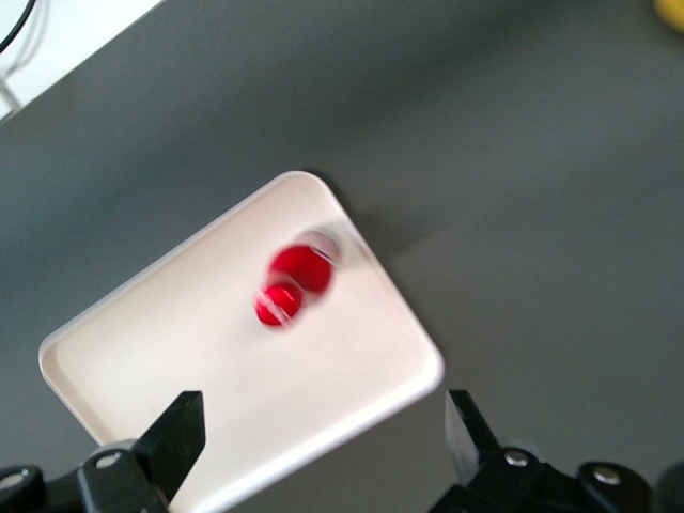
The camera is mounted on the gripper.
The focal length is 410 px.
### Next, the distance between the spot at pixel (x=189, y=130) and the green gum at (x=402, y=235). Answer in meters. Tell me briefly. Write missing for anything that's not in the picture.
missing

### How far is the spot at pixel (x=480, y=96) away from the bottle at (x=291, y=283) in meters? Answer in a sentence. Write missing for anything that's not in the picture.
The direct distance between the spot at pixel (x=480, y=96) and the bottle at (x=291, y=283) works out to 0.257 meters.

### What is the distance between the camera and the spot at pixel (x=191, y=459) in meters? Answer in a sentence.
The spot at pixel (x=191, y=459) is at a depth of 0.131 meters.

